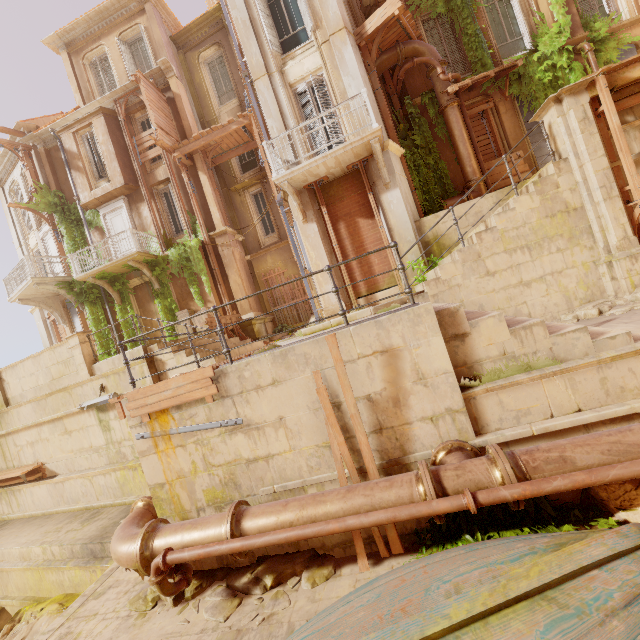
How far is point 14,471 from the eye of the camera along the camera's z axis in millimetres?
11977

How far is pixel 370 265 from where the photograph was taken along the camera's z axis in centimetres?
1034

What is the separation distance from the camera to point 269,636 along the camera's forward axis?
4000 mm

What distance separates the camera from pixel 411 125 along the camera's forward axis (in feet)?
38.9

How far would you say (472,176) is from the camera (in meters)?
10.9

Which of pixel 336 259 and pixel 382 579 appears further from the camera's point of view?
pixel 336 259

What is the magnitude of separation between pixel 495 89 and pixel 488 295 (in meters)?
9.26

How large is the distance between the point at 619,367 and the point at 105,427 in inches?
511

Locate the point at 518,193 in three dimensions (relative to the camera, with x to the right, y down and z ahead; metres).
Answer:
(4.73, -3.02, 7.63)

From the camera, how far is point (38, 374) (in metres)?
11.6

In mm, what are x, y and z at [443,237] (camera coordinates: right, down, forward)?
(3697, -2469, 9578)

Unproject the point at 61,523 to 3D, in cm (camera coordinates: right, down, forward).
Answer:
(-826, 650, 1023)

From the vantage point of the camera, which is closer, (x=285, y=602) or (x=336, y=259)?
(x=285, y=602)

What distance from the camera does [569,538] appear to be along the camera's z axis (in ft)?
9.39

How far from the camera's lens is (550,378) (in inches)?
172

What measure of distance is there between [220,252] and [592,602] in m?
15.4

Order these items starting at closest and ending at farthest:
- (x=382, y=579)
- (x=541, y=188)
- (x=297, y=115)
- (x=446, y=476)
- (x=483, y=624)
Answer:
(x=483, y=624), (x=382, y=579), (x=446, y=476), (x=541, y=188), (x=297, y=115)

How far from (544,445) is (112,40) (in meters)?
23.6

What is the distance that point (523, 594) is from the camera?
99.3 inches

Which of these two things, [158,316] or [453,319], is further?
[158,316]

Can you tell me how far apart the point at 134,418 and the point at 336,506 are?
3735mm

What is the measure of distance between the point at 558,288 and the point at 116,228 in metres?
18.8

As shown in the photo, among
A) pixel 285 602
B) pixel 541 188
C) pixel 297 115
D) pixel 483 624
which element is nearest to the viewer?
pixel 483 624
